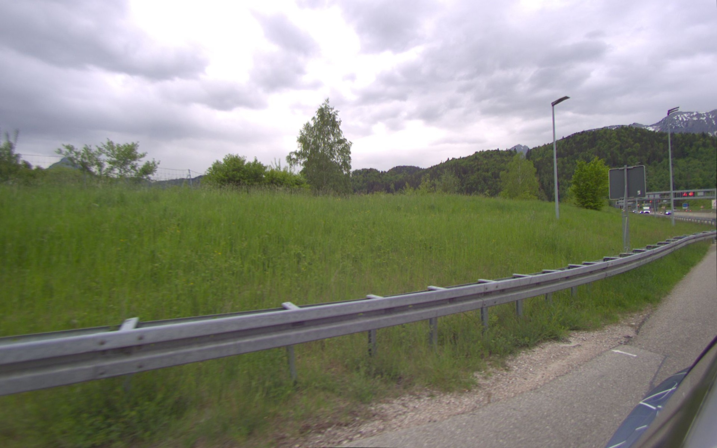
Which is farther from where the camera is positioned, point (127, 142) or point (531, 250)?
point (127, 142)

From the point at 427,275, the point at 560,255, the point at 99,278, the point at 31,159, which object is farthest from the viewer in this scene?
the point at 31,159

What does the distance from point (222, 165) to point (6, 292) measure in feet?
46.6

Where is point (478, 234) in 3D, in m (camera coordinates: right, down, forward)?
(3.45, 0.39, 10.21)

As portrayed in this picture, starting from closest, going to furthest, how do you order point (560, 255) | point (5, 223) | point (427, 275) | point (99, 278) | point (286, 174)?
point (99, 278) < point (5, 223) < point (427, 275) < point (560, 255) < point (286, 174)

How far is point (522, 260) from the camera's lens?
8843 mm

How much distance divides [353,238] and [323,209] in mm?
2361

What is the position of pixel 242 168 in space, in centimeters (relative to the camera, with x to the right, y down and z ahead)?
(-536, -239, 1793)

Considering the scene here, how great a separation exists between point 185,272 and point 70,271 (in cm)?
146

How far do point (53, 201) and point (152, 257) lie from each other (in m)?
3.63

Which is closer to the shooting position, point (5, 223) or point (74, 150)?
point (5, 223)

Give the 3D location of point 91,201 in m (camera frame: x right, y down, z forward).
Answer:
(-5.78, -0.39, 8.18)

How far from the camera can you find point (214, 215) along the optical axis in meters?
7.49

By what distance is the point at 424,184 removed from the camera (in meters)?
35.5

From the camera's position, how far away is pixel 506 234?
10.6 m

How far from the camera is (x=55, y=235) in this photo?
5537mm

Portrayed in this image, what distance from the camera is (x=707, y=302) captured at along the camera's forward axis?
22.0 ft

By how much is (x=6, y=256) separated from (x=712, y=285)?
12908 millimetres

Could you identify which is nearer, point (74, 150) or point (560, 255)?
point (560, 255)

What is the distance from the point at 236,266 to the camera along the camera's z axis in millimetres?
5880

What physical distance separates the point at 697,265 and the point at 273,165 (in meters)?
18.9

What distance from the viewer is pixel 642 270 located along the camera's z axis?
849cm

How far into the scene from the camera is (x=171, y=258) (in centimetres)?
574
